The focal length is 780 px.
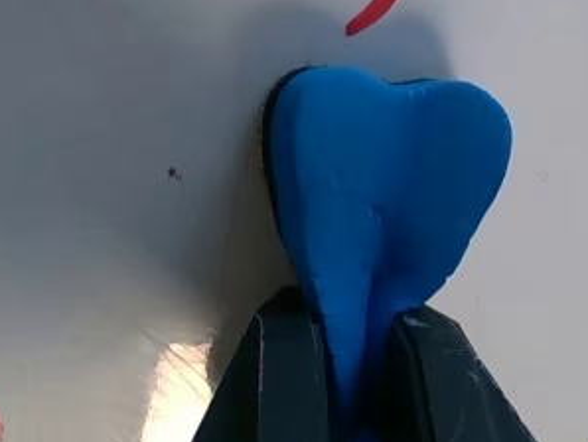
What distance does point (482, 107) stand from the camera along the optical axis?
117 mm

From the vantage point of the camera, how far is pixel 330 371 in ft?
0.377

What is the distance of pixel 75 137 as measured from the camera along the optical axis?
0.399 feet

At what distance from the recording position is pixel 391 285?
118mm

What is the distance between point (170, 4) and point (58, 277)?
47 mm

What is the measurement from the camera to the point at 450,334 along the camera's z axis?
107 mm

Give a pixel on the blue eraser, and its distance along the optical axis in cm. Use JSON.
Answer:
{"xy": [383, 178], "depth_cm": 11.5}

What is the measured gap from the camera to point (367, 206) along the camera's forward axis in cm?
11.5

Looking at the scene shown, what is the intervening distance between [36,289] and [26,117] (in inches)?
1.12

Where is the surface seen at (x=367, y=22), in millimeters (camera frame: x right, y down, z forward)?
(12, -33, 134)

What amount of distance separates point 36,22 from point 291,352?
61mm

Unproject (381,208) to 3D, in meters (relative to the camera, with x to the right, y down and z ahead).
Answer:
(0.013, -0.002, 0.116)

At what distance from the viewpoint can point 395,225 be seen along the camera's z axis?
0.117 m

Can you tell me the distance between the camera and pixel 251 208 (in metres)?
0.137

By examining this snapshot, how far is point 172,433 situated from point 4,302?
1.63 inches
